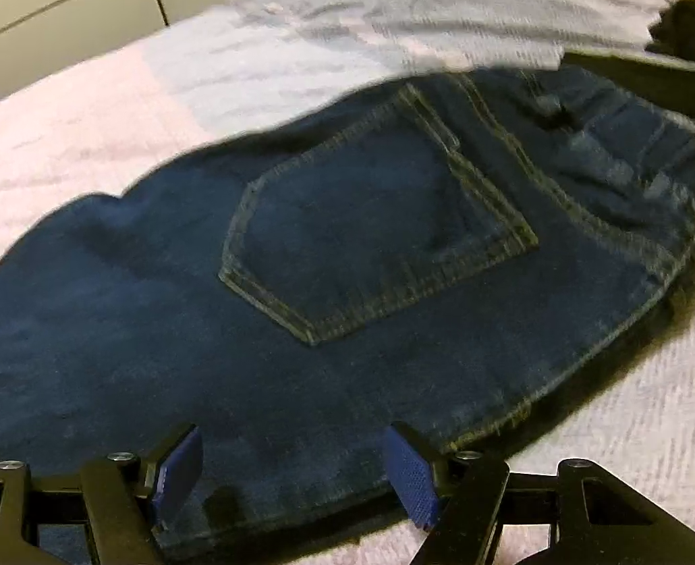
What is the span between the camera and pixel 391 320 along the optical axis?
0.682 ft

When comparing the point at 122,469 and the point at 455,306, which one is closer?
the point at 122,469

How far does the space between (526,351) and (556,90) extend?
0.171 metres

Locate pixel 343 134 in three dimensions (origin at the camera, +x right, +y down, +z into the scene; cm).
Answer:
(-0.1, -8.5, 28.0)

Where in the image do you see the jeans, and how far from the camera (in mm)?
(357, 250), 238 mm

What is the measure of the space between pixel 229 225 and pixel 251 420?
0.388 ft

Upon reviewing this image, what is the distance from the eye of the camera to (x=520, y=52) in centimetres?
50.9

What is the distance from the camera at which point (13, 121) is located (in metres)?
0.742

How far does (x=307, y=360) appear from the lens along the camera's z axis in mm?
202

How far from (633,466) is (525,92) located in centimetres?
21.3

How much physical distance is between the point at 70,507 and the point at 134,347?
15.1 cm

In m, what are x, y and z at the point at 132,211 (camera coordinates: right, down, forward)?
(-0.129, -0.045, 0.285)

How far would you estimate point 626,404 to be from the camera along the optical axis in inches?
6.71

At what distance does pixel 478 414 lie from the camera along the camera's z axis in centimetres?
17.3

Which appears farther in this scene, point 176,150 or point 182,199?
point 176,150

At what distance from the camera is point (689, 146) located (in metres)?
0.205

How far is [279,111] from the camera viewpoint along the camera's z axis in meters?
0.487

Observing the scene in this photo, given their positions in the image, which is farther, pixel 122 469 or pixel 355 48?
pixel 355 48
